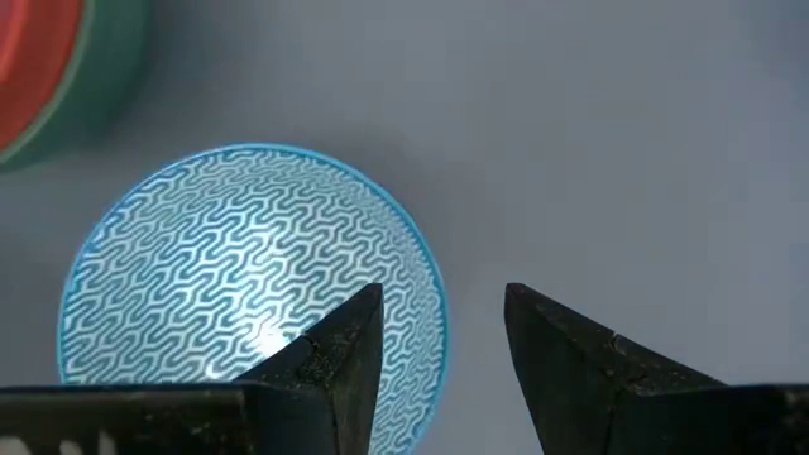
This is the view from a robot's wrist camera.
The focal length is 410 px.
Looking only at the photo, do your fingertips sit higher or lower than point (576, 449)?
In the photo, the fingertips appear higher than point (576, 449).
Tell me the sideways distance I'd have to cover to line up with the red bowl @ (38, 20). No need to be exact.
4 inches to the left, more or less.
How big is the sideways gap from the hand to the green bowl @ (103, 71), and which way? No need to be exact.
Probably 5 inches to the left.
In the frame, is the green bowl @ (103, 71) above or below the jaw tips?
The green bowl @ (103, 71) appears above the jaw tips in the frame.
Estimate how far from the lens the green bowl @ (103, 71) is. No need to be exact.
I'd say 6 inches.
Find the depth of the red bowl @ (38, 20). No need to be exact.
4 inches.
